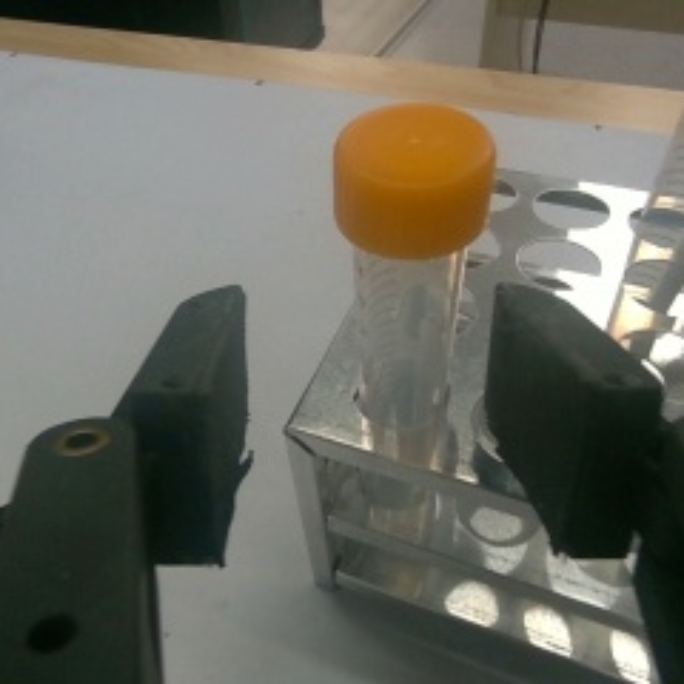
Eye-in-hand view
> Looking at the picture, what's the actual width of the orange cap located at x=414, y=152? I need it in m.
0.020 m
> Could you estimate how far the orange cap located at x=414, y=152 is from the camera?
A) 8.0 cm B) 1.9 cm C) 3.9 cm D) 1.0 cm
A) 8.0 cm
